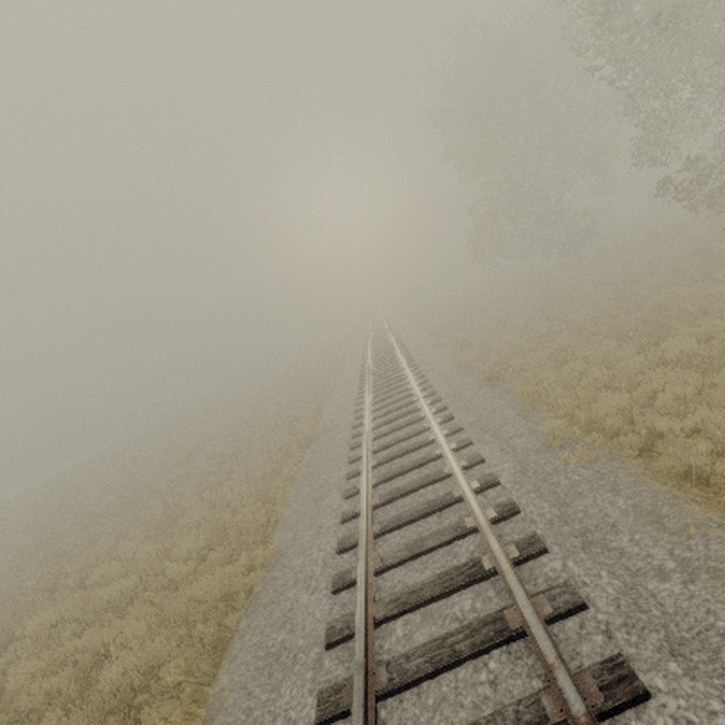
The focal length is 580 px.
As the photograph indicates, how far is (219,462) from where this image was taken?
22.9 metres

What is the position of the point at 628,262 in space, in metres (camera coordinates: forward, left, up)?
(25.80, -12.26, 4.69)

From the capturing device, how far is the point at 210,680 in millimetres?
7713

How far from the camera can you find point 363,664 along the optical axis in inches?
215

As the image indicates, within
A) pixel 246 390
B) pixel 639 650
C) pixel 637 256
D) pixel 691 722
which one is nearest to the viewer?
pixel 691 722

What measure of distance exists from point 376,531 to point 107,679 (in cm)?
389

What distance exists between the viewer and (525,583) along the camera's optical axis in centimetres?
592

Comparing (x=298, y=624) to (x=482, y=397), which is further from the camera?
(x=482, y=397)

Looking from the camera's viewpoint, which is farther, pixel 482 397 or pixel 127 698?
pixel 482 397

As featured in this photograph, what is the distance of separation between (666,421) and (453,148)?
31.8m

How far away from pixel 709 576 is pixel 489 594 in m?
1.97

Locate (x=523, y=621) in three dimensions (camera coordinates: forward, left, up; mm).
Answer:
(5272, -1395, -2170)

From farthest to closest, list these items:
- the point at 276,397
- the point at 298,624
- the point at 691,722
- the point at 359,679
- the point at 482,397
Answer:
the point at 276,397 → the point at 482,397 → the point at 298,624 → the point at 359,679 → the point at 691,722

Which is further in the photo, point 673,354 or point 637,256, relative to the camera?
point 637,256

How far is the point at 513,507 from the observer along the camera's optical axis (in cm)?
741

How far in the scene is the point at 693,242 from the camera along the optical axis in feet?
79.1

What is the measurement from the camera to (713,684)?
4.06m

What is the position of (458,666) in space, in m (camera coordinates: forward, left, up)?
(5.24, -0.82, -2.50)

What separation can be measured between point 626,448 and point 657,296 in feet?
29.8

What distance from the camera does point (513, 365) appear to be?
1648 cm

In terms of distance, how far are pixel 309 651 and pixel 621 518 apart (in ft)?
11.9
